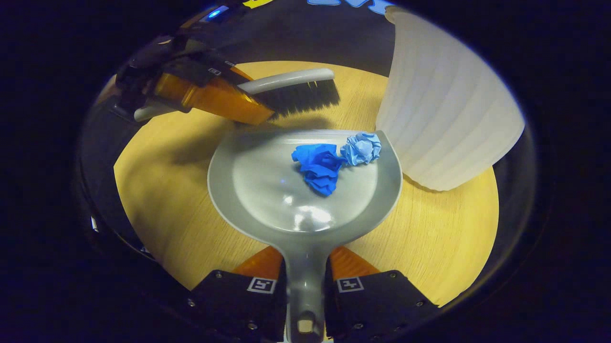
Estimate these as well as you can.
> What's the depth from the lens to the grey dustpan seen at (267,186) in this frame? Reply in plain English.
The grey dustpan seen at (267,186) is at a depth of 166 millimetres.
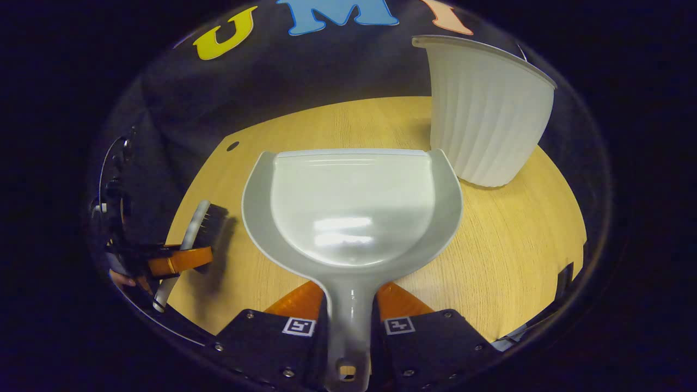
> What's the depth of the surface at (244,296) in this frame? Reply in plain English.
The surface at (244,296) is at a depth of 161 millimetres.
